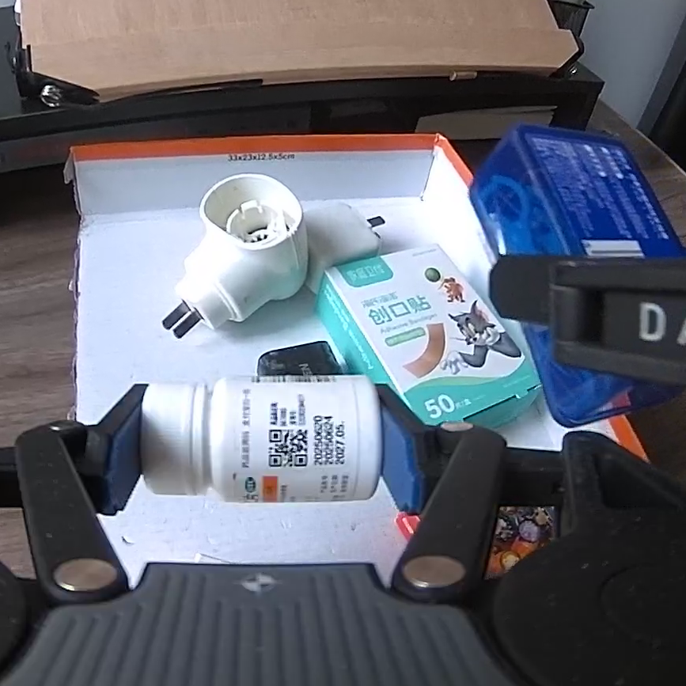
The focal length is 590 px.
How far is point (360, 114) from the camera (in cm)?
46.8
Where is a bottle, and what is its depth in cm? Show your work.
Location: (253, 440)
Endpoints: (260, 378), (261, 502)
Apparent size = √((261 - 260)² + (502 - 378)²) = 124 px
Real size ≈ 2.8 cm
Depth = focal length · real size / apparent size = 590 · 2.8 / 124 = 13.3 cm
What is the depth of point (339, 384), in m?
0.134
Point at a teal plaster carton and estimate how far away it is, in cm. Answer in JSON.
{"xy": [407, 322], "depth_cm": 26.8}
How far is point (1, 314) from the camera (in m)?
0.295
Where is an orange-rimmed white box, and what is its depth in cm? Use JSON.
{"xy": [138, 193], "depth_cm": 34.8}
